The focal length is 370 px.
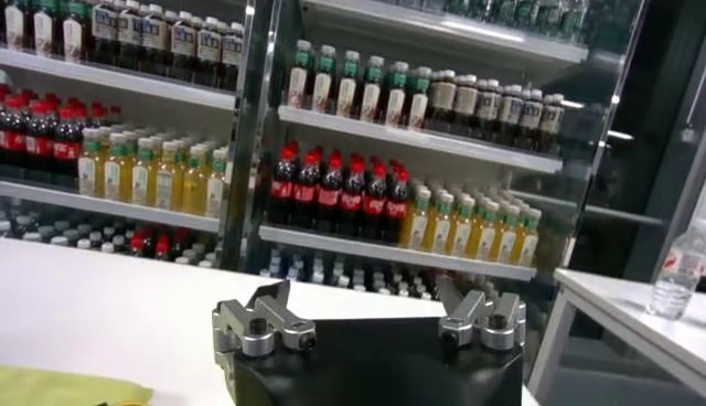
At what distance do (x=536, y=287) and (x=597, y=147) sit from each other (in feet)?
1.52

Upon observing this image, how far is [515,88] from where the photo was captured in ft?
3.57

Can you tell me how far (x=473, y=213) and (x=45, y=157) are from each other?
4.158 feet

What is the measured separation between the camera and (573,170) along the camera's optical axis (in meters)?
1.09

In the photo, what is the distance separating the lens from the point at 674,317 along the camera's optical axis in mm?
800

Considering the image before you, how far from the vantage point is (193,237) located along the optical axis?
4.108 ft

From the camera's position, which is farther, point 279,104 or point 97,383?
point 279,104

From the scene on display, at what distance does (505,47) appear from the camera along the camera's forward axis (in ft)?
3.62

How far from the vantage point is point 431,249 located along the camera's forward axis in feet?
3.76

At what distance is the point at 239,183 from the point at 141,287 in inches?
20.15

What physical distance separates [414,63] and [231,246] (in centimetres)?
90.9

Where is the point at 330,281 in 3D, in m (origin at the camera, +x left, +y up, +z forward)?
(0.086, -0.239, 1.176)

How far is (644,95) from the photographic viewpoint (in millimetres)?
1820

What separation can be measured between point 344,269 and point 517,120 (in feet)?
2.44

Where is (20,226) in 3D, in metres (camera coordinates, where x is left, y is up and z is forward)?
(1.013, -0.058, 1.092)

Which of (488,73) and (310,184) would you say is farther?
(488,73)

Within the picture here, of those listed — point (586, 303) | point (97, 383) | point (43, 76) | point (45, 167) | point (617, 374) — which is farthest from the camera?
point (617, 374)

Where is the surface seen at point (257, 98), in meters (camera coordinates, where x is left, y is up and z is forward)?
(0.257, 0.280, 0.942)

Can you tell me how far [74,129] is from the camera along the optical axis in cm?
102.3

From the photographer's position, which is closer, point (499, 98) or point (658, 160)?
point (499, 98)

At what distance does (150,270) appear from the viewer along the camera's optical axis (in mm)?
549

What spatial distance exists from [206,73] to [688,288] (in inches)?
51.24

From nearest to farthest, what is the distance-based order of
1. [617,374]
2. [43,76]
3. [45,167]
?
[45,167] → [43,76] → [617,374]
